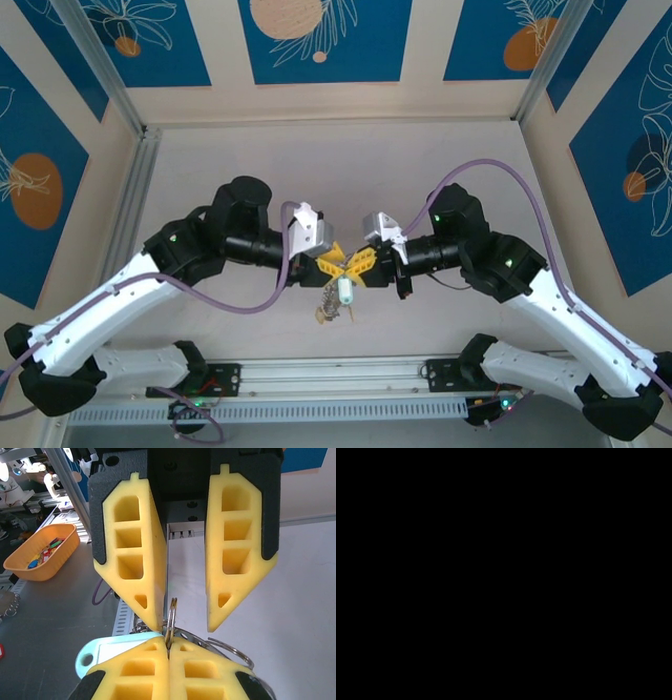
<question>Answer this for the image: the point at (235, 507) closer to the camera than the point at (57, 498)? Return JSON.</question>
<answer>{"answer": true}</answer>
<question>Answer this for the image: the point at (246, 560) closer to the camera than the point at (333, 512)? Return JSON.</question>
<answer>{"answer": true}</answer>
<question>Answer this for the image: the point at (246, 670) closer to the camera than the point at (122, 495)? Return JSON.</question>
<answer>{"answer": true}</answer>
<question>Distance, the point at (57, 498) to the point at (246, 560) (centimeters)? No need to be exact. Return JSON.</question>
<answer>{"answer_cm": 123}</answer>
<question>Can you tell how far the point at (270, 526) is from the camera (centimeters)? No need to be exact. Return JSON.</question>
<answer>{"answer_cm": 8}</answer>
